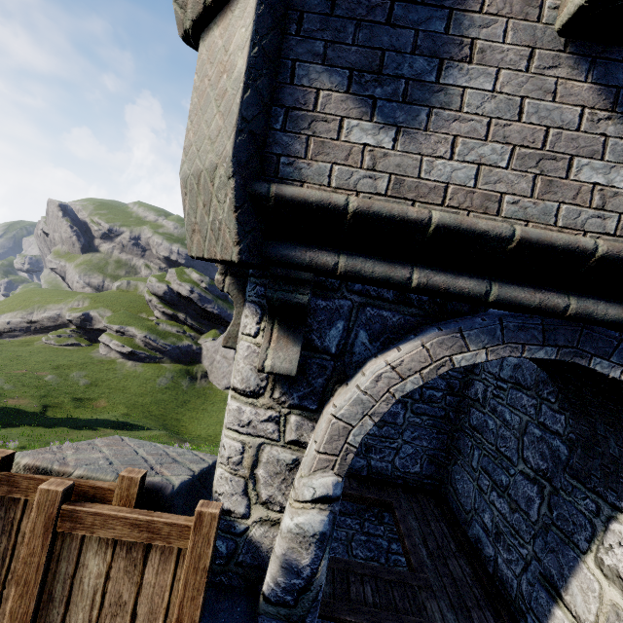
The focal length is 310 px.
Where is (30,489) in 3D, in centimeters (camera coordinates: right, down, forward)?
(-197, 125, 218)

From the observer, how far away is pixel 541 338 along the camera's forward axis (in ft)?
7.52

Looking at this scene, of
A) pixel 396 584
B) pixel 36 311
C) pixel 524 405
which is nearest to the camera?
pixel 396 584

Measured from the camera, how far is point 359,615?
3.76 m

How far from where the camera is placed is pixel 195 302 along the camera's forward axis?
179 ft

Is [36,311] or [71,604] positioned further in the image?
[36,311]

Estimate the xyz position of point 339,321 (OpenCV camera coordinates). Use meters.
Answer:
(0.23, 0.09, 2.62)

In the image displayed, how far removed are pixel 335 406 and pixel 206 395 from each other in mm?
49188

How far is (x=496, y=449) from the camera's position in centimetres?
516

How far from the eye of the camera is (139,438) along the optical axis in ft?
95.1

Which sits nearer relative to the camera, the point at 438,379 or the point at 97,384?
the point at 438,379

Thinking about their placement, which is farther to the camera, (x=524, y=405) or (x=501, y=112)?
(x=524, y=405)

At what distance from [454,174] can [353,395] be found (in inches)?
66.4

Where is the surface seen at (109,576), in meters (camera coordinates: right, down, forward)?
(-1.32, 1.73, 2.04)

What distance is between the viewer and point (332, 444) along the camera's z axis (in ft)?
7.94

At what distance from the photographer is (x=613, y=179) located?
1.99m

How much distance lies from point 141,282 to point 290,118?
72827 mm

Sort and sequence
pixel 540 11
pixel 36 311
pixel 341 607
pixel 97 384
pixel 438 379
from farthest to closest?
1. pixel 36 311
2. pixel 97 384
3. pixel 438 379
4. pixel 341 607
5. pixel 540 11

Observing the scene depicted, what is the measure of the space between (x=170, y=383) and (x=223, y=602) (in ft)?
158

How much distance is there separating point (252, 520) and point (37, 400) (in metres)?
42.3

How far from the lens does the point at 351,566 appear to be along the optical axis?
14.6ft

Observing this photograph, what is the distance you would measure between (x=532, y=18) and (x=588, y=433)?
3.84 m

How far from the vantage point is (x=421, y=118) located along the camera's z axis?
202cm
